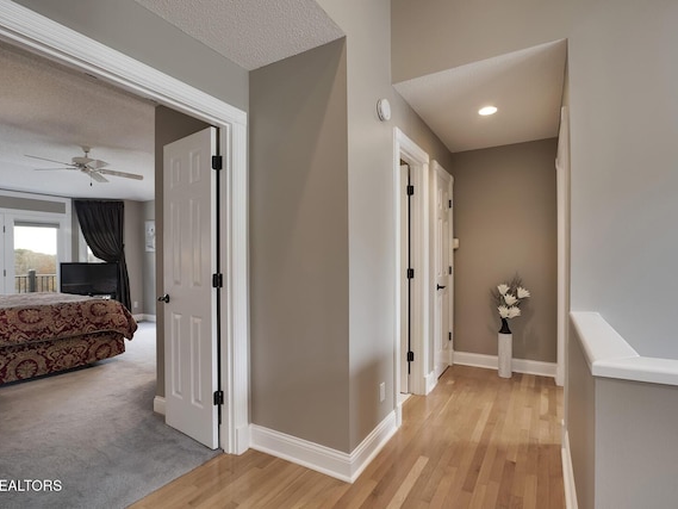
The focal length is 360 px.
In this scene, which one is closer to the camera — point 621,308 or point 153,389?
point 621,308

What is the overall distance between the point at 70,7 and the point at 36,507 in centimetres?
224

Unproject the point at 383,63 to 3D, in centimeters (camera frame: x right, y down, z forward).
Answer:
(29, -127, 240)

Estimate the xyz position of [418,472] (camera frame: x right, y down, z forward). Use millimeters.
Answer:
(441, 1206, 1998)

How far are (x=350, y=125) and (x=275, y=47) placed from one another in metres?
0.63

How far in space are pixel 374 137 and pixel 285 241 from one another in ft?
2.81

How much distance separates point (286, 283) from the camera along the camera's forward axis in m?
2.16

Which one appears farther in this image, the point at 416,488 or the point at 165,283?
the point at 165,283

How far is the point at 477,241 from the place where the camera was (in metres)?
3.93

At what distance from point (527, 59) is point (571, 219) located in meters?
1.03

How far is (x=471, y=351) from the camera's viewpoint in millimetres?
3934

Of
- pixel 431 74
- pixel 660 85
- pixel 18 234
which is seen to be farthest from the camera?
pixel 18 234

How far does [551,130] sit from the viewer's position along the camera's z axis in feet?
11.0

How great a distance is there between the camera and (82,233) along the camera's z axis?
682 cm

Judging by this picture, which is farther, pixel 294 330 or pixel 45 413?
pixel 45 413

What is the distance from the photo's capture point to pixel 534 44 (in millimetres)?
2064

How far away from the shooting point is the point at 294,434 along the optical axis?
6.96 feet

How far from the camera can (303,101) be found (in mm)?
2099

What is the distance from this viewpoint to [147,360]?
171 inches

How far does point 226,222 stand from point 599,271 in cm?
208

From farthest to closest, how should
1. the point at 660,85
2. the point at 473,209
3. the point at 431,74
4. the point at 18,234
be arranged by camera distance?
the point at 18,234 → the point at 473,209 → the point at 431,74 → the point at 660,85

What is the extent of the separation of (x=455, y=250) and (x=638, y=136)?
2.29 m

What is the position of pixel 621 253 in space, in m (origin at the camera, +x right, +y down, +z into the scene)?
(1.44, -0.01, 1.85)
